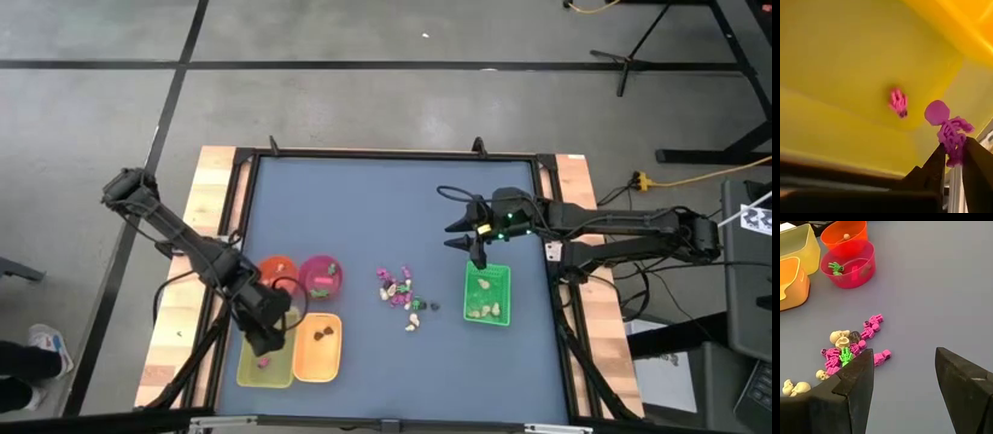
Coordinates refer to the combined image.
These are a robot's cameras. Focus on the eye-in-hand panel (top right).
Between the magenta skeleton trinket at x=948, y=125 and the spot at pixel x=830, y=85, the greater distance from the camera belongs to the spot at pixel x=830, y=85.
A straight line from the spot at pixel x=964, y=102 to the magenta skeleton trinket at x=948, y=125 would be 5.1 inches long.
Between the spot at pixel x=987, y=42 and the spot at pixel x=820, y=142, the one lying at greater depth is the spot at pixel x=820, y=142.
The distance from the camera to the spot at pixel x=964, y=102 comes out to 8.3 inches.
